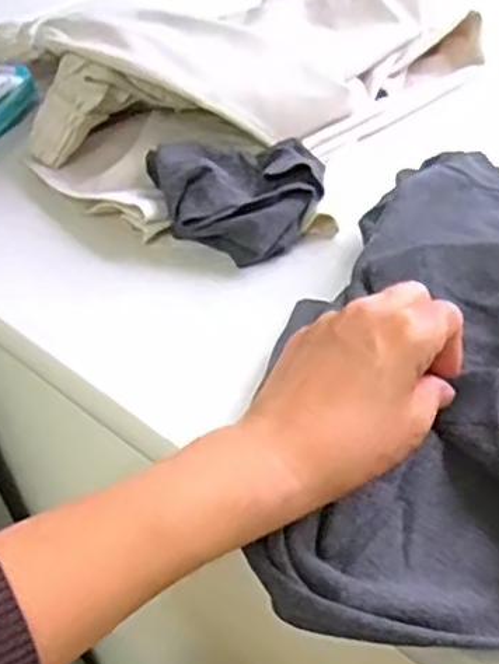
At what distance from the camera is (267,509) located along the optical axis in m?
0.323

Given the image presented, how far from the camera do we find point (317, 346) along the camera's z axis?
0.363 metres

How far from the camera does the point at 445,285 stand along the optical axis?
460 millimetres

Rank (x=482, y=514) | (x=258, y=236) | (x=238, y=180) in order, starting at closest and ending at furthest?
(x=482, y=514) → (x=258, y=236) → (x=238, y=180)

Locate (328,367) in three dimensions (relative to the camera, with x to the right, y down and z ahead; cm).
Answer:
(3.4, 1.6, 35.1)

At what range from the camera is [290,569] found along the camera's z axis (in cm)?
35.1

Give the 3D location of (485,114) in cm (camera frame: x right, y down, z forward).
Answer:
(20.8, -19.1, 72.8)

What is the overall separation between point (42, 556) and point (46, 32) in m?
0.448

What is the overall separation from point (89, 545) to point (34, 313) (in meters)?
0.599

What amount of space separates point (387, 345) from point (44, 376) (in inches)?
19.05

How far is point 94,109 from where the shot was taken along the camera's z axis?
0.647 metres

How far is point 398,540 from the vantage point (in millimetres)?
377

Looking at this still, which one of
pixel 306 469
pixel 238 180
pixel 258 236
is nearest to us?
pixel 306 469

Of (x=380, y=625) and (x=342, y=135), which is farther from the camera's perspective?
(x=342, y=135)

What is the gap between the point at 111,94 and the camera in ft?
2.095

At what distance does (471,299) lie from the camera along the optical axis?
45.9 centimetres

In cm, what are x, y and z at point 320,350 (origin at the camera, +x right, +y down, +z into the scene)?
(3.1, 0.8, 36.1)

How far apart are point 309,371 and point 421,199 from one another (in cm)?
20.0

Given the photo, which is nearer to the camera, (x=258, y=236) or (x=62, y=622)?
(x=62, y=622)

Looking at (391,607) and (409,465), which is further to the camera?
(409,465)

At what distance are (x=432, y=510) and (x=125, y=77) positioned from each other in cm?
39.8

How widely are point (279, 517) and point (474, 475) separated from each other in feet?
0.397

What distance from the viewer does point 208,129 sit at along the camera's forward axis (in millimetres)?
713
